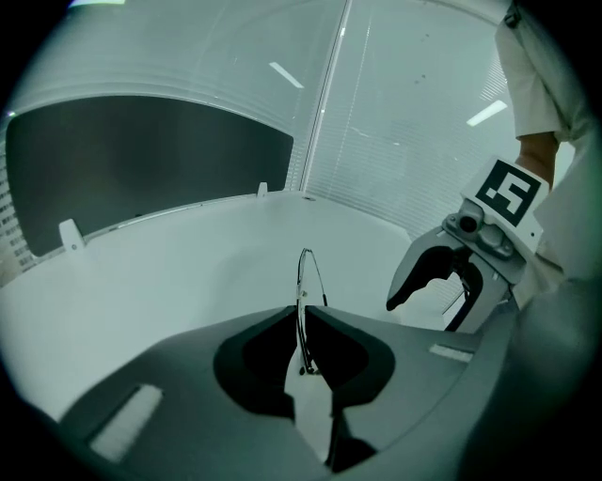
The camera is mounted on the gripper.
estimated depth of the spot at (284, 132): 18.5 inches.
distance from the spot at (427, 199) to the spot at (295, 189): 27.3 inches.
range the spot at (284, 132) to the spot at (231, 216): 15.6 inches.
